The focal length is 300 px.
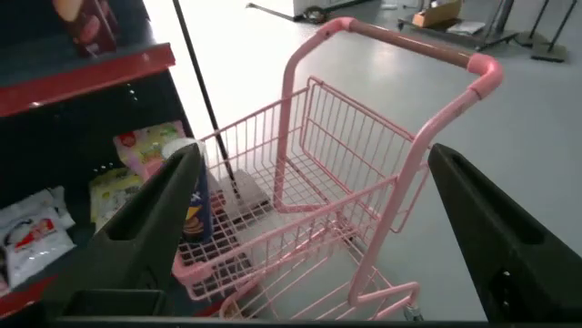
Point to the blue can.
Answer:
(194, 205)

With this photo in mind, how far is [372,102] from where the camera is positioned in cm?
214.9

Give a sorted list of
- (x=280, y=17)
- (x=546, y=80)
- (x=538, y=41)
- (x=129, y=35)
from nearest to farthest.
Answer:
(x=129, y=35) → (x=546, y=80) → (x=538, y=41) → (x=280, y=17)

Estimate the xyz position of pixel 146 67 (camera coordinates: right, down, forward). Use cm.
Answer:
(-27.0, -18.3, 55.8)

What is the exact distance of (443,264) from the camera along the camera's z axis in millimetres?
1167

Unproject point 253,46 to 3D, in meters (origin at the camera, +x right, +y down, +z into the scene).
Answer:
(-0.378, -1.194, 3.001)

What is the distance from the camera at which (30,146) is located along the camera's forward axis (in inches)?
31.36

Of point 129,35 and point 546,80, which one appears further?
point 546,80

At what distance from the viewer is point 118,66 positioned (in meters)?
0.54

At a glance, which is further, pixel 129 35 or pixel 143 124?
pixel 143 124

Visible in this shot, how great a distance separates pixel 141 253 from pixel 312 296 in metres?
1.09

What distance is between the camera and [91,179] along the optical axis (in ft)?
2.99

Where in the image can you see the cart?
(409, 41)

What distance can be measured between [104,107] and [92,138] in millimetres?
99

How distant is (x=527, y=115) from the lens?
73.35 inches

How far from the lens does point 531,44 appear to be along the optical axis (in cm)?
257.9

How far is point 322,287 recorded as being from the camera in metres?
1.09

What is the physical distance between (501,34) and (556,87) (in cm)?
80.4

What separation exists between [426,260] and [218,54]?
258.1cm
